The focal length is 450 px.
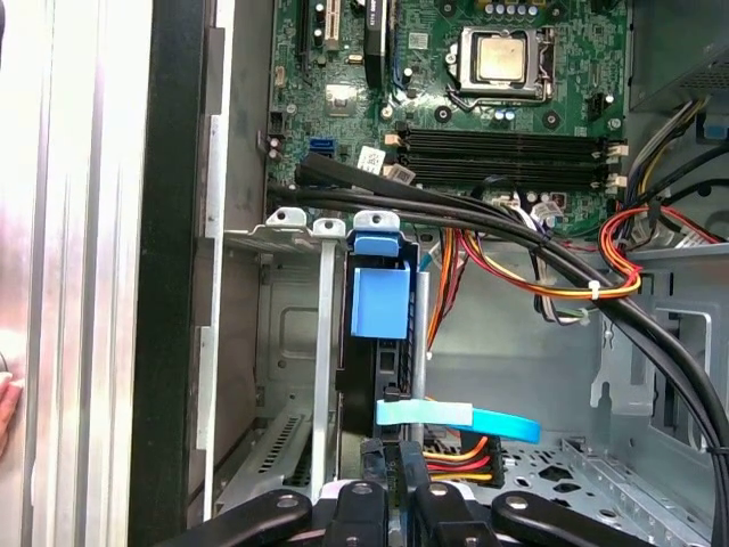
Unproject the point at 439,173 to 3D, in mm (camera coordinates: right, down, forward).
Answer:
(50, -71, 303)

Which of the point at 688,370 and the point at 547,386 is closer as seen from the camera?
the point at 688,370

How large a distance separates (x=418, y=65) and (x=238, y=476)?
0.279 meters

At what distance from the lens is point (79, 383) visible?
0.329 meters

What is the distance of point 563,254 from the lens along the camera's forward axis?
244 mm

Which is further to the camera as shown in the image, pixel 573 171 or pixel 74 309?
pixel 74 309

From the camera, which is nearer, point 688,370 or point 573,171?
point 688,370

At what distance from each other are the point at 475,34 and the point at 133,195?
10.64 inches

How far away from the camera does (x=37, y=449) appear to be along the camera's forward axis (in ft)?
1.083

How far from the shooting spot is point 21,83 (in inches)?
13.09

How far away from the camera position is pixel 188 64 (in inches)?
6.06

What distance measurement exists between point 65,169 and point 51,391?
16.5 cm

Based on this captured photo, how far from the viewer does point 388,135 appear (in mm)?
302

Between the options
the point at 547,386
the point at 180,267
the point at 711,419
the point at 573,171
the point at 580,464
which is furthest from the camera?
the point at 547,386

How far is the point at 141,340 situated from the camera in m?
0.154

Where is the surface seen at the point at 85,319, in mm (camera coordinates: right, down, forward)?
(-206, 30, 330)

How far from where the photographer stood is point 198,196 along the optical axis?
15.7cm

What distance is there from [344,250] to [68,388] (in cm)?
27.4

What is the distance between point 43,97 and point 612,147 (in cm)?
40.6

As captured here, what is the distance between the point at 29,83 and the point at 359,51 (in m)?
0.248

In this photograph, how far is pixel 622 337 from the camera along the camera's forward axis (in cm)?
26.5

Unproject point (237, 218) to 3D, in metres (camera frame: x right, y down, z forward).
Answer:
(-0.069, -0.033, 0.245)

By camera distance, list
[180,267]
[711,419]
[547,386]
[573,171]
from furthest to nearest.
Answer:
[547,386], [573,171], [711,419], [180,267]
